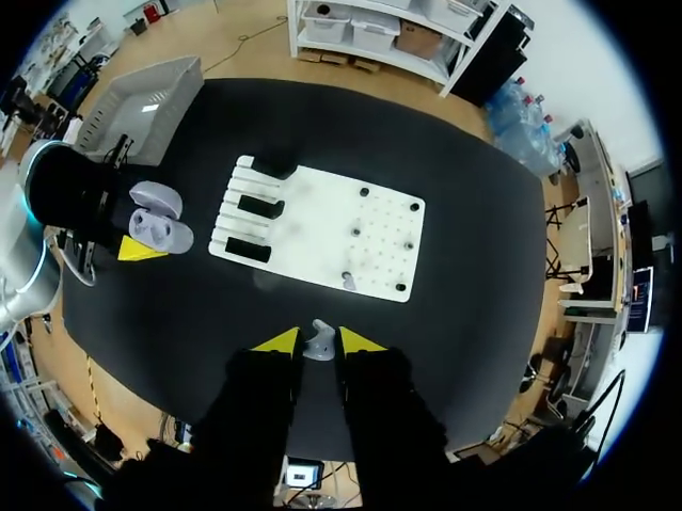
I need to know: is the point at (412, 321) over 0.2 m from the camera? True or false? True
Not the pixel distance, the real one: how far is the point at (163, 403) from the point at (373, 292)? In m, please. Use a full sentence. The distance from the point at (163, 403) to the point at (373, 292) is 0.435 m.
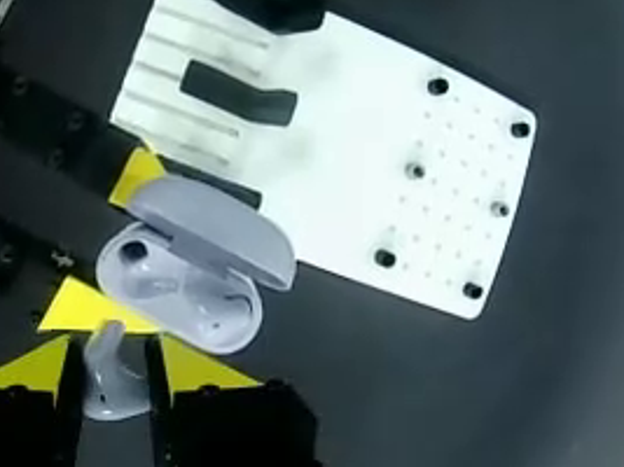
I need to know: is the point at (314, 377) over 0.2 m from the camera? True or false? True
Not the pixel distance, the real one: how far is the point at (80, 117) from the small earbud at (111, 372)? In m, please. Use a full sentence. The distance from the point at (80, 117) to the small earbud at (111, 372) is 0.073 m.
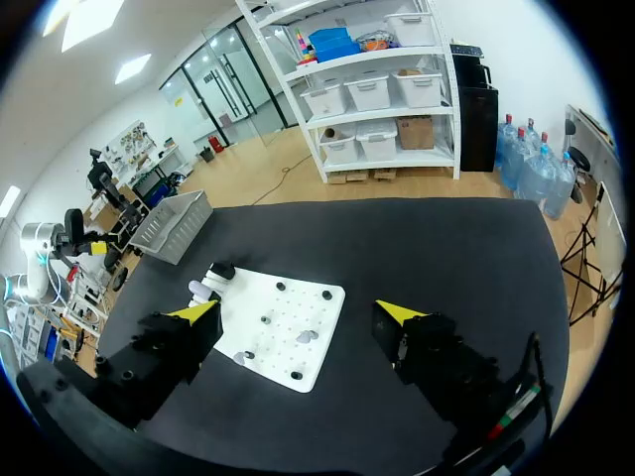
I need to know: is the point at (365, 358) over 0.3 m from the camera? True or false? False
Not the pixel distance, the real one: how far is the case at (203, 290) from the board at (299, 342)? In m, please. Use a full sentence. The distance from the case at (203, 290) to the board at (299, 342) is 0.183 m.
